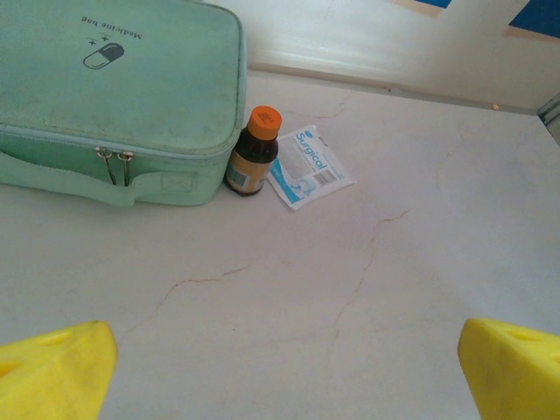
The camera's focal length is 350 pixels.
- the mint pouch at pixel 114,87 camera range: 0.29 meters
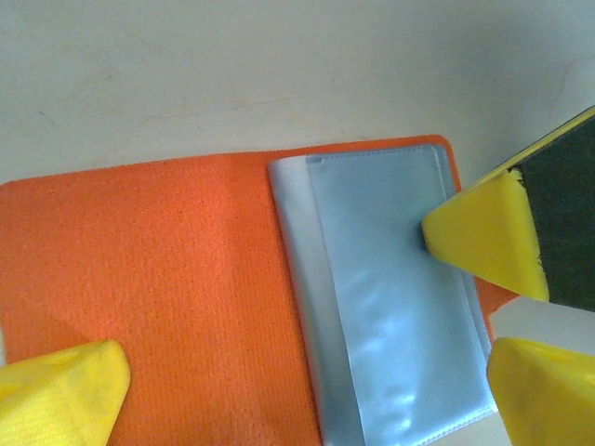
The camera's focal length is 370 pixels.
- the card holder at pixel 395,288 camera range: 0.12 meters
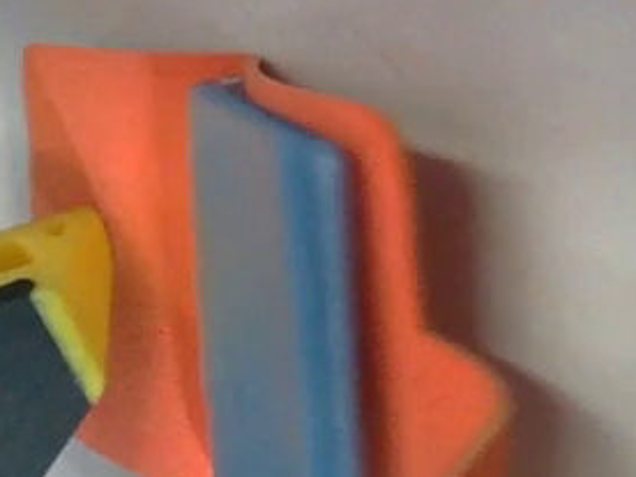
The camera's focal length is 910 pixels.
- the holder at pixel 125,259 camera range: 0.21 meters
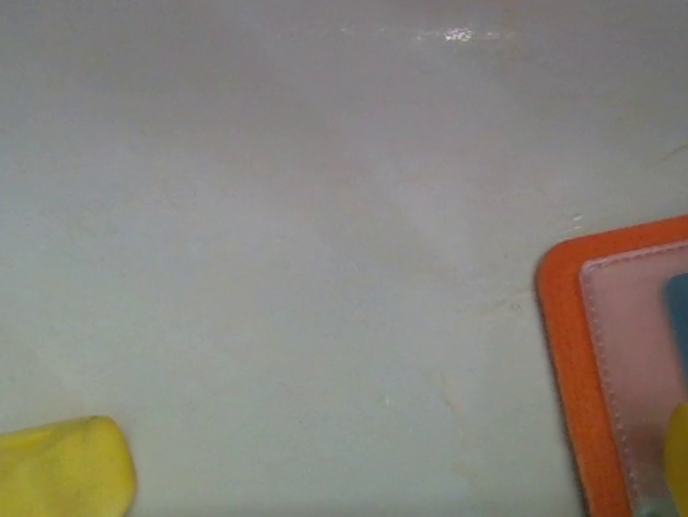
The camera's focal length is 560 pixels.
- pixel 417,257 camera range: 0.10 meters
